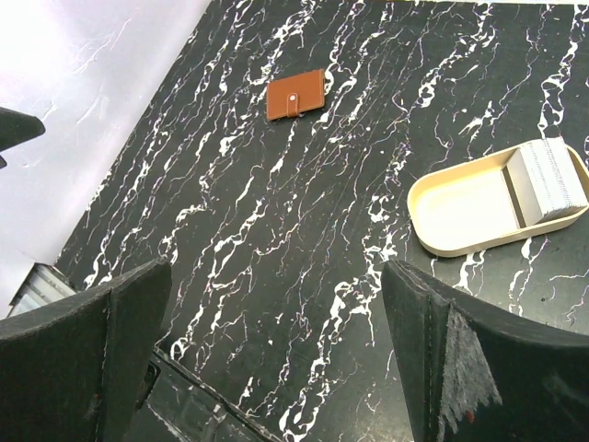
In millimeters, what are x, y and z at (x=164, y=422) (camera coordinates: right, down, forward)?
(-188, 284, 516)

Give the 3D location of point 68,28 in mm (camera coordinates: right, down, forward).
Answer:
(-409, -354, 646)

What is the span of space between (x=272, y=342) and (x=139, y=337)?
15.86 inches

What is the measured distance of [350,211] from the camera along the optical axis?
52.1cm

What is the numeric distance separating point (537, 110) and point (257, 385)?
51.9cm

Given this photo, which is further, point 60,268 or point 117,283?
point 60,268

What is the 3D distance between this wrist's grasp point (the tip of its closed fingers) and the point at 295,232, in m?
0.393

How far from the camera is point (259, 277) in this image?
54.0 cm

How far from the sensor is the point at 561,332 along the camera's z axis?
0.229ft

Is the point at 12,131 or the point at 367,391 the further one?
the point at 367,391

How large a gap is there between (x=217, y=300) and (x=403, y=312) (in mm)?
466

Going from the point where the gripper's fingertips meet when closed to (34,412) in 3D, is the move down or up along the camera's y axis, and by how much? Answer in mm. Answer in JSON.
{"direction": "down", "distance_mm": 19}

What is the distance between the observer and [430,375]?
100 millimetres

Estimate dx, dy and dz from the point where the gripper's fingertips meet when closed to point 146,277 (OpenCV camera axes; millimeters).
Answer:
(-42, 1, -27)

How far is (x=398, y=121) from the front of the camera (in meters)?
0.543

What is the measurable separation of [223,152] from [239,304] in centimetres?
27.9

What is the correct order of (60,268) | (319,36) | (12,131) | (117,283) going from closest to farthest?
(117,283) → (12,131) → (319,36) → (60,268)

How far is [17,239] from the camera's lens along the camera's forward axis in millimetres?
697

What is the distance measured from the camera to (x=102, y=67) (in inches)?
28.15

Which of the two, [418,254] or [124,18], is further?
[124,18]

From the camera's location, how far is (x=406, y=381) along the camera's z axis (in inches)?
4.71

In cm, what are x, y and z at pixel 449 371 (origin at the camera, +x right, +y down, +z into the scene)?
(3.8, 3.6, 8.8)

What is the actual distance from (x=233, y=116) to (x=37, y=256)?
0.500 meters

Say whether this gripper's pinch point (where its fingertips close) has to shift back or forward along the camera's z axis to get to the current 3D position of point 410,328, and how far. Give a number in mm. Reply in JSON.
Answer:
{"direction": "back", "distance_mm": 35}

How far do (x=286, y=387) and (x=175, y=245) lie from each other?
11.96 inches

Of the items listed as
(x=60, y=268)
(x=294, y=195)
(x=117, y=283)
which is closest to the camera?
(x=117, y=283)

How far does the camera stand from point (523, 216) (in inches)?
16.22
